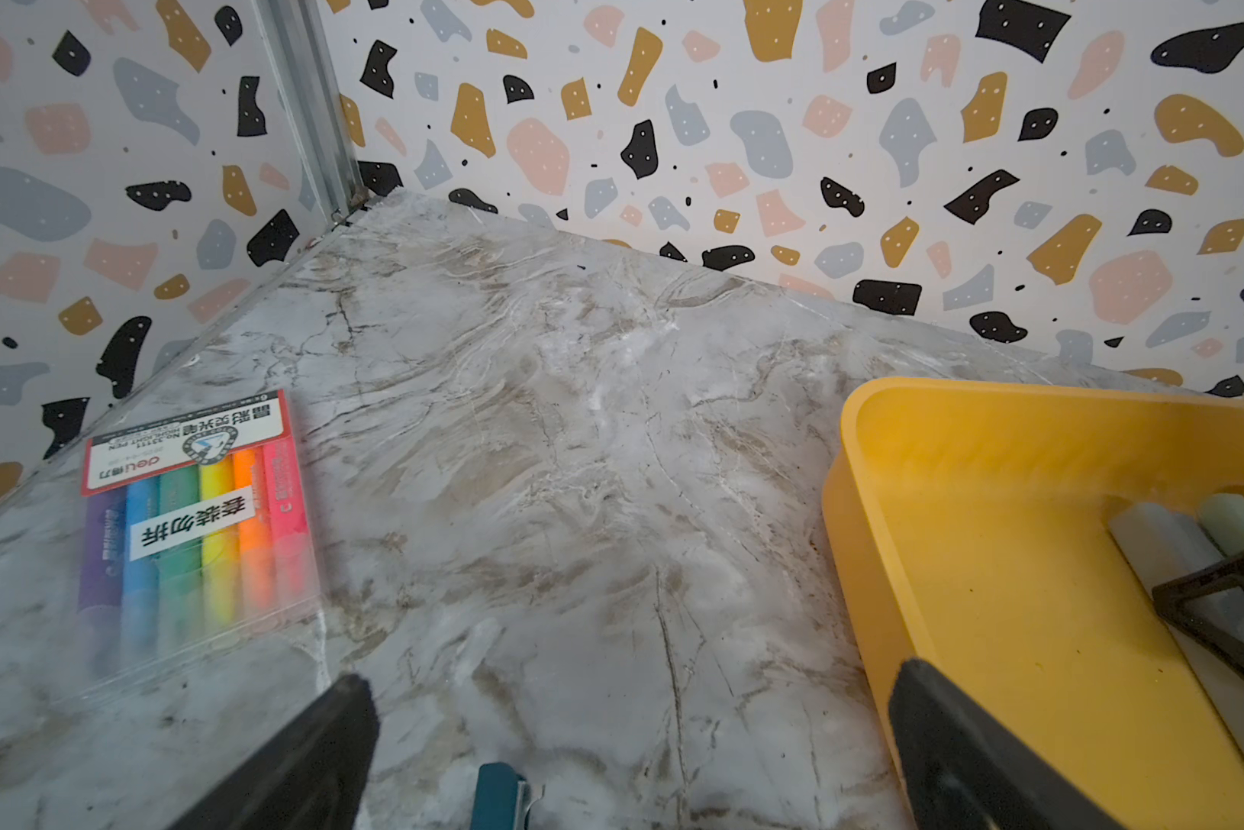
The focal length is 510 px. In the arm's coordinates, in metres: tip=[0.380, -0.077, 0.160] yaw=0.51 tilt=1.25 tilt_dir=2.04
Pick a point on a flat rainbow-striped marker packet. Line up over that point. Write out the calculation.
Flat rainbow-striped marker packet: at (193, 515)
Spot straight below the gripper: (576, 828)
Error right in the picture ~ -0.191 m
Error up in the picture ~ 0.107 m
Picture right, in the arm's axes = (cos(yaw), sin(yaw)) = (cos(0.51), sin(0.51)) = (0.873, 0.488)
Picture up, in the arm's axes = (-sin(yaw), cos(yaw)) = (-0.488, 0.873)
Move = error right * picture right + error up * picture up = -0.191 * (0.873, 0.488) + 0.107 * (-0.488, 0.873) = (-0.219, 0.000) m
New position = tip + move = (0.380, -0.077) + (-0.219, 0.000) = (0.161, -0.077) m
Distance to move = sqrt((-0.219)**2 + 0.000**2) = 0.219 m
Lined up before the move (within 0.02 m)? 0.219 >= 0.02, so no
